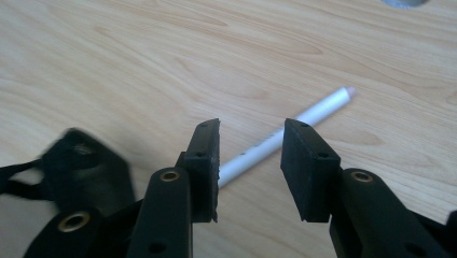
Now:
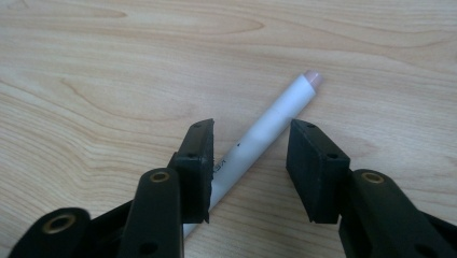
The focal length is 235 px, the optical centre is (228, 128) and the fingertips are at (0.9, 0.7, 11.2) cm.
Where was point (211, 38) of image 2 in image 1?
[285, 52]
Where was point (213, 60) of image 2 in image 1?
[284, 67]
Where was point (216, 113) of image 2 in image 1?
[280, 100]
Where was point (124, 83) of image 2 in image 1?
[220, 68]
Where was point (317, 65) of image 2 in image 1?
[354, 84]
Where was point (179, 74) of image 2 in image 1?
[259, 71]
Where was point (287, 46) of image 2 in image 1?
[336, 69]
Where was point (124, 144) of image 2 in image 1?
[215, 106]
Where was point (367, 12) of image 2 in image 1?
[394, 58]
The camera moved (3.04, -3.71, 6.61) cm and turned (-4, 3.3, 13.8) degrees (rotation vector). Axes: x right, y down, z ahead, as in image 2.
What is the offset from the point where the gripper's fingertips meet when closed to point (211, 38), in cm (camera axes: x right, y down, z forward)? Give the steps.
In image 1: (285, 52)
Lens distortion: small
Corrected for the turn = (285, 52) rotated by (4, -3.3, -13.8) degrees = (250, 24)
Disparity in x = 250 - 211 = 39 px
Pixels from centre = 250 - 228 = 22 px
Depth = (focal length × move right - pixels from centre × move ahead) / disparity = (235 × 3.04 - 22 × 6.61) / 39 = (714.4 - 145.42) / 39 = 568.98 / 39 = 14.6 cm
Right of the camera = (x - centre x) × depth / focal length = (211 - 228) × 14.6 / 235 = -1.1 cm
Down from the camera = (y - centre y) × depth / focal length = (38 - 128) × 14.6 / 235 = -5.6 cm
From the fingertips = (right, down, depth) - fingertips = (-1.1, -5.6, 14.6) - (0.9, 0.7, 11.2) = (-2.0, -6.3, 3.4) cm
Between the fingers? no
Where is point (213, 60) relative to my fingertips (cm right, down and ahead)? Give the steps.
In image 1: (284, 67)
Lens distortion: small
Corrected for the turn = (284, 67) rotated by (4, -3.3, -13.8) degrees = (253, 40)
Disparity in x = 253 - 213 = 40 px
Pixels from centre = 253 - 228 = 25 px
Depth = (focal length × move right - pixels from centre × move ahead) / disparity = (235 × 3.04 - 25 × 6.61) / 40 = (714.4 - 165.25) / 40 = 549.15 / 40 = 13.7 cm
Right of the camera = (x - centre x) × depth / focal length = (213 - 228) × 13.7 / 235 = -0.9 cm
Down from the camera = (y - centre y) × depth / focal length = (60 - 128) × 13.7 / 235 = -4.0 cm
From the fingertips = (right, down, depth) - fingertips = (-0.9, -4.0, 13.7) - (0.9, 0.7, 11.2) = (-1.8, -4.7, 2.5) cm
Between the fingers? no
